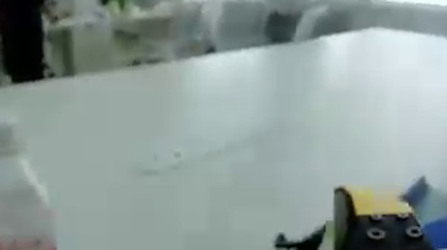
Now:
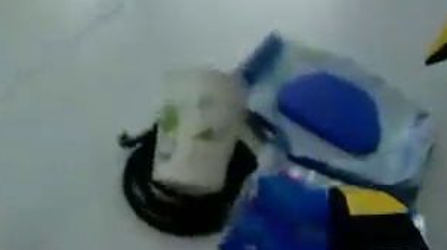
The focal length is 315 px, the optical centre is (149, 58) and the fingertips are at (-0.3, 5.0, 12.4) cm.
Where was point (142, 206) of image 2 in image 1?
out of view
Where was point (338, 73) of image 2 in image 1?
out of view
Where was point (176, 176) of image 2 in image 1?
out of view
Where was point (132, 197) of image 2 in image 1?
out of view
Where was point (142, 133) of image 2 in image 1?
[302, 240]
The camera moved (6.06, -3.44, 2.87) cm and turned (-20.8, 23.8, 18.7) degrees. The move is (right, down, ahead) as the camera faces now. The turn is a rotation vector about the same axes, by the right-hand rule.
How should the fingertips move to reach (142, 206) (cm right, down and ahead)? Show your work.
In image 1: out of view, so can't triangulate
Estimated depth: about 22.2 cm
Right of the camera: about -0.5 cm
Down from the camera: about 11.3 cm
From the fingertips = (right, down, depth) - fingertips = (-0.5, 11.3, 22.2) - (-0.3, 5.0, 12.4) = (-0.2, 6.3, 9.8) cm
Would closing now pinch that exact spot? no
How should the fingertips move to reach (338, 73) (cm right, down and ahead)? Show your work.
In image 1: out of view, so can't triangulate
Estimated depth: about 28.2 cm
Right of the camera: about 19.4 cm
Down from the camera: about 1.6 cm
From the fingertips = (right, down, depth) - fingertips = (19.4, 1.6, 28.2) - (-0.3, 5.0, 12.4) = (19.7, -3.4, 15.8) cm
Would closing now pinch that exact spot? no
